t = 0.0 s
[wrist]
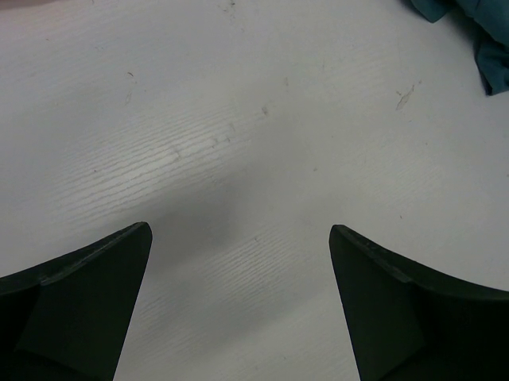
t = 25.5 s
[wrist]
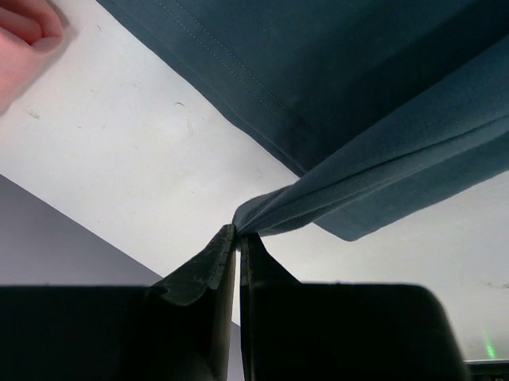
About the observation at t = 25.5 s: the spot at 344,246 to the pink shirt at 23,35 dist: 23.1 cm
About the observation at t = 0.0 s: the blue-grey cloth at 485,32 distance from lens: 29.3 cm
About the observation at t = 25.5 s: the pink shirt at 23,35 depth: 14.2 cm
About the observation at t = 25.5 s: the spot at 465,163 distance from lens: 15.3 cm
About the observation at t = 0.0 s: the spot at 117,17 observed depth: 21.8 cm
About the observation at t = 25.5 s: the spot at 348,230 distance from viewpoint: 21.6 cm
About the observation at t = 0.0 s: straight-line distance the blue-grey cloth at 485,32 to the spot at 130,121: 33.3 cm
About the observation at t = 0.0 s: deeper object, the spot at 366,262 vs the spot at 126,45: the spot at 126,45
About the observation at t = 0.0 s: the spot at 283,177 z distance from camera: 24.9 cm
